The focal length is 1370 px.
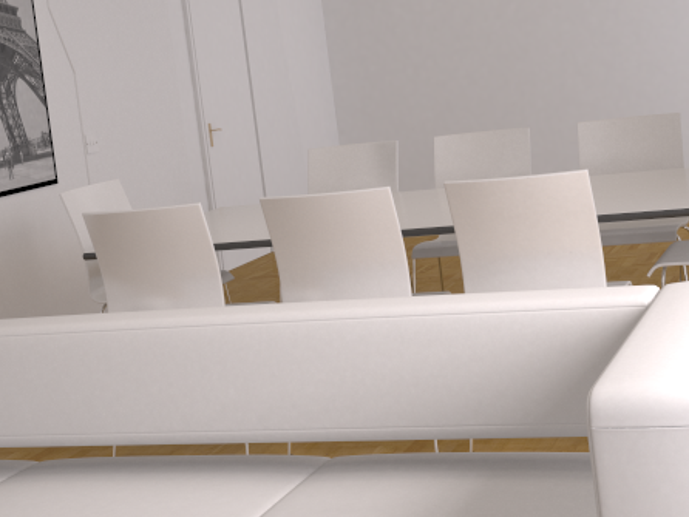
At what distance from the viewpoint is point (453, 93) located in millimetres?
11009

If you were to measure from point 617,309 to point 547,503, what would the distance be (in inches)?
15.2

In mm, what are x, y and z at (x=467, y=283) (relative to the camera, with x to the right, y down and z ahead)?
(405, 80, 4536)

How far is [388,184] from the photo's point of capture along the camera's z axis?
260 inches

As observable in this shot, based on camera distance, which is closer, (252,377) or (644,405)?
(644,405)

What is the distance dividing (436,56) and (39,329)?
8.21 m

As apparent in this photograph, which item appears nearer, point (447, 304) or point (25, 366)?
point (447, 304)

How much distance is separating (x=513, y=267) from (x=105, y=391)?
1.78 m

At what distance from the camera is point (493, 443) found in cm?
473

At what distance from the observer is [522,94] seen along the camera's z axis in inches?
425

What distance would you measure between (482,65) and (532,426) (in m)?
8.44

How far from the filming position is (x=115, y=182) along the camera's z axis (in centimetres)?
627

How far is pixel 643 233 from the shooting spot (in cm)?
576

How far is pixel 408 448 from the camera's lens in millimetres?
4810

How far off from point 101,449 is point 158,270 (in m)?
0.84

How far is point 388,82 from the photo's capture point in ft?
36.7

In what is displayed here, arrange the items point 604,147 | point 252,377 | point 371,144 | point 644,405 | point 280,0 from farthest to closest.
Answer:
1. point 280,0
2. point 371,144
3. point 604,147
4. point 252,377
5. point 644,405

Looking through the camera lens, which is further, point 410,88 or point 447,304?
point 410,88

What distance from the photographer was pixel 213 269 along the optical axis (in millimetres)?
4861

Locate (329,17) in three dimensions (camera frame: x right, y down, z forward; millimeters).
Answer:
(-124, -2002, 11276)

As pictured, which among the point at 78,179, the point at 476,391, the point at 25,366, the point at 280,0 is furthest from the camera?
the point at 280,0

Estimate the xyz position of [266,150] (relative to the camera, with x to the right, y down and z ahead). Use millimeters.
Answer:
(-578, -802, 10140)

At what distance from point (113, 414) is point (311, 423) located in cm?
46
